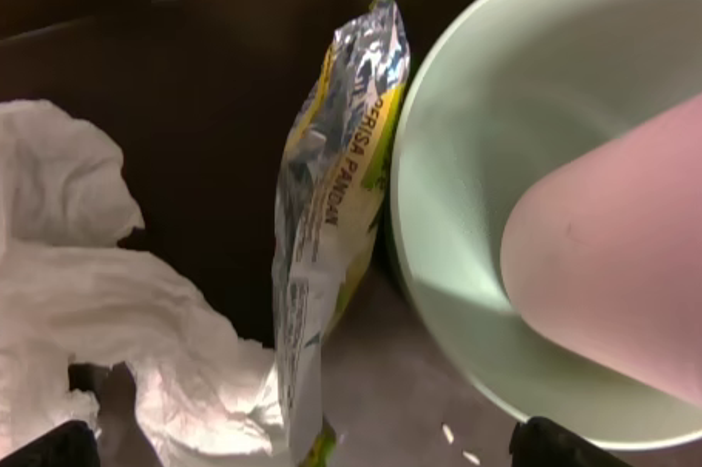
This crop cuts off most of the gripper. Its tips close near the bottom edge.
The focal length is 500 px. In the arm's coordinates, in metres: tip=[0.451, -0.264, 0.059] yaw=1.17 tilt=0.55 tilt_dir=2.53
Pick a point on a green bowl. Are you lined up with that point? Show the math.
Green bowl: pixel (557, 65)
Spot straight below the gripper: (293, 436)
Error right in the picture ≈ 0.082 m
Error up in the picture ≈ 0.101 m
Picture right, in the arm's axes = (cos(yaw), sin(yaw)) = (cos(1.17), sin(1.17)) = (0.390, 0.921)
Picture up, in the arm's axes = (-sin(yaw), cos(yaw)) = (-0.921, 0.390)
Move = error right × picture right + error up × picture up = 0.082 × (0.390, 0.921) + 0.101 × (-0.921, 0.390) = (-0.061, 0.115) m
Goal = tip + move = (0.451, -0.264) + (-0.061, 0.115) = (0.390, -0.149) m
Distance to move = √((-0.061)² + 0.115²) = 0.130 m
Lined up (within 0.02 m)? 0.130 ≥ 0.02, so no
